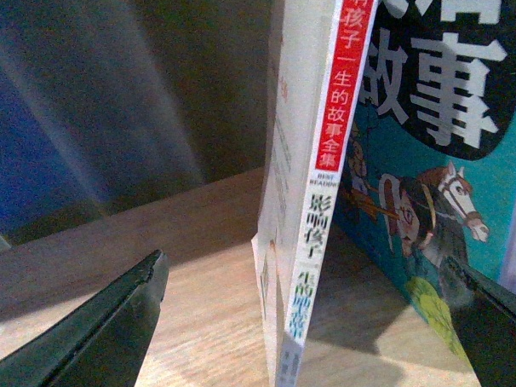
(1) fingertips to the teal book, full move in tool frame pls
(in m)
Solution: Right: 0.060 m; up: 0.006 m; forward: 0.043 m
